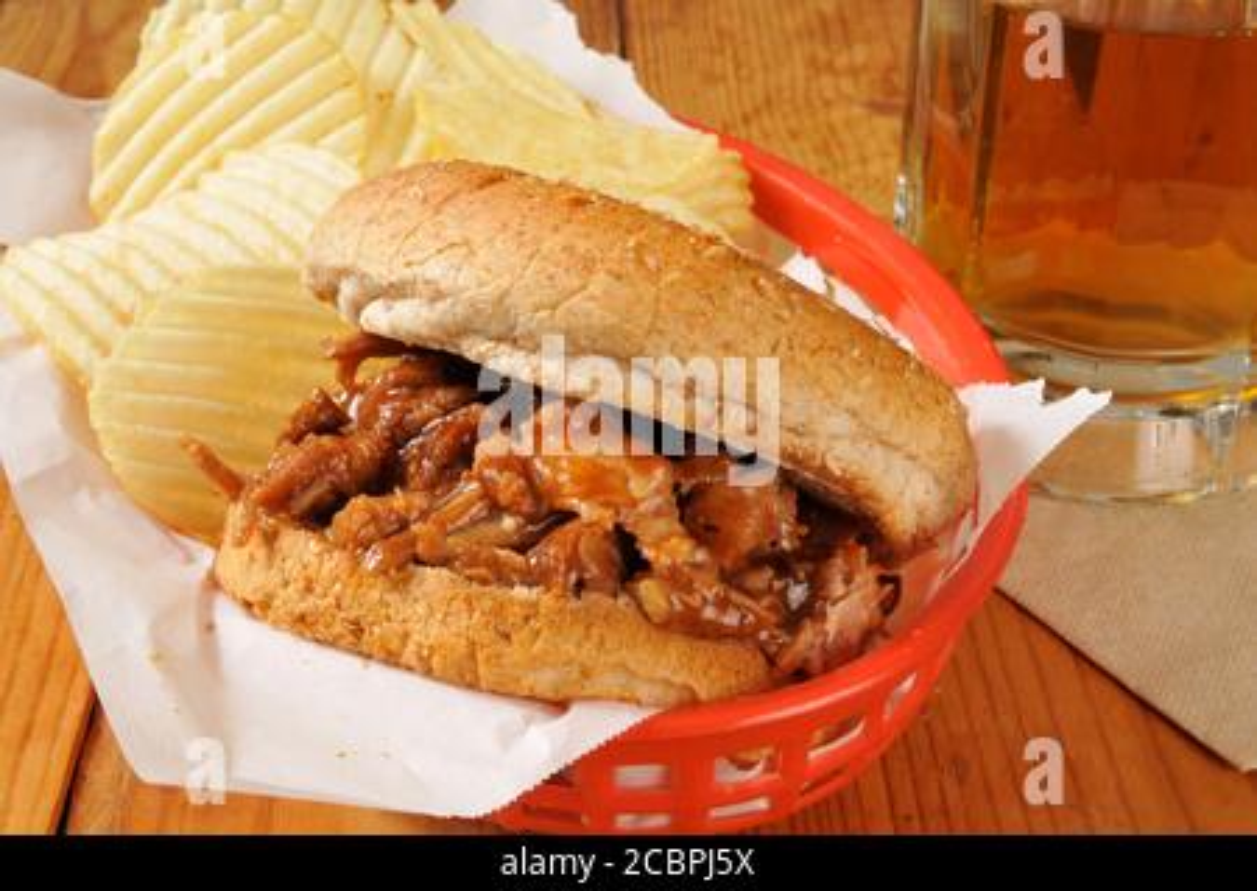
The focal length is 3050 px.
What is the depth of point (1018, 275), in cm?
60.9
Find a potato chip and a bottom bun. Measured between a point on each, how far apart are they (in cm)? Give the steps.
Potato chip: pixel (208, 386), depth ≈ 53.8 cm
Bottom bun: pixel (473, 624), depth ≈ 46.3 cm
Gap across the image ≈ 6.3 cm
Depth gap = 53.8 - 46.3 = 7.5 cm
Distance = √(gap across the image² + depth gap²) = √(6.3² + 7.5²) = 9.8 cm
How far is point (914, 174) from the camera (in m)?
0.64
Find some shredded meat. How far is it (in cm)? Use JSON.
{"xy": [565, 515], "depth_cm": 47.3}
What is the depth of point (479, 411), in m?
0.49
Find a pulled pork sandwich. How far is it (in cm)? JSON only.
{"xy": [565, 515], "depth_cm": 47.3}
